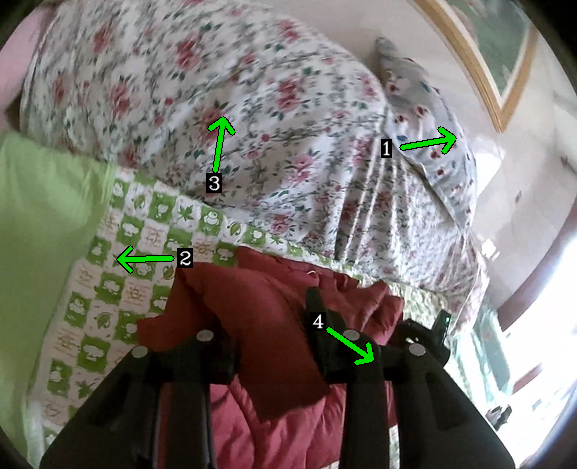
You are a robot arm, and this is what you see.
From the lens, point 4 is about 6.3 centimeters away.
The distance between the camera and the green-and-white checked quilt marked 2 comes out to 26.4 centimeters.
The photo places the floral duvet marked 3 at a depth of 25.6 centimeters.
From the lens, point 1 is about 35.6 centimeters away.
